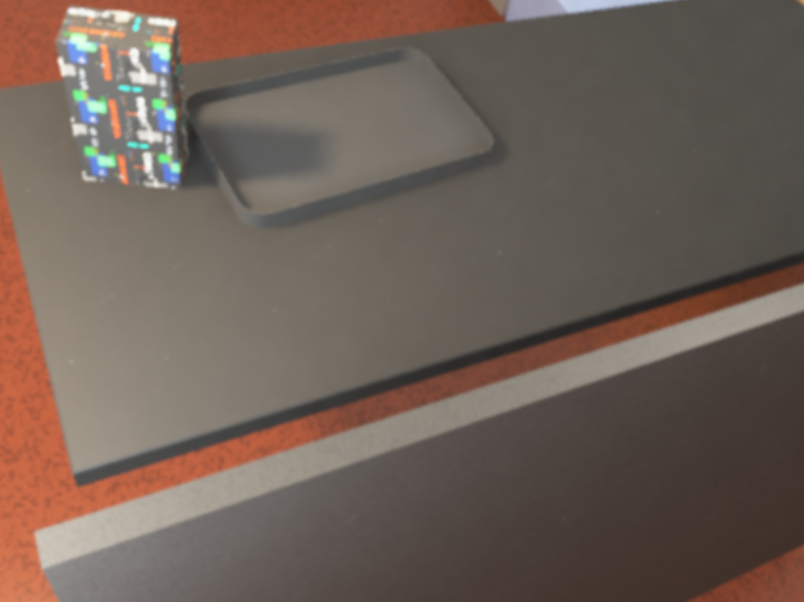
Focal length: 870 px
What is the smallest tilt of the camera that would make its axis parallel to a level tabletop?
52 deg.
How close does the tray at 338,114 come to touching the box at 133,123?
0.014 m.
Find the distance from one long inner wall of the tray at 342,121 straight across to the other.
0.207 m.
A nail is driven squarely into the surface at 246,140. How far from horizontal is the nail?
90 deg.
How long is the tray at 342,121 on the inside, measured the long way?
0.323 m.
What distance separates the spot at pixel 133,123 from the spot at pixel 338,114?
0.270 m.
